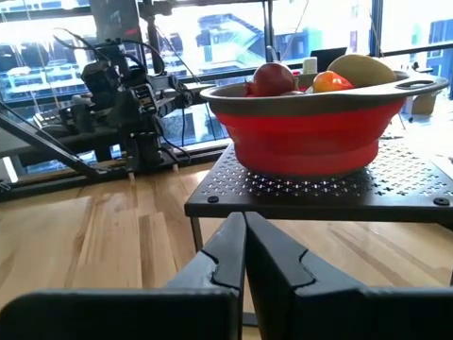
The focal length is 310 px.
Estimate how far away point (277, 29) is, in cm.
387.9
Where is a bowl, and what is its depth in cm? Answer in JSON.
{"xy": [305, 135], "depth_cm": 23.5}
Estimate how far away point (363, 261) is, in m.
0.370
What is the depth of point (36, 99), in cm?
337.9
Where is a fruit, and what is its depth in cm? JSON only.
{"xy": [328, 81], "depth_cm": 27.3}
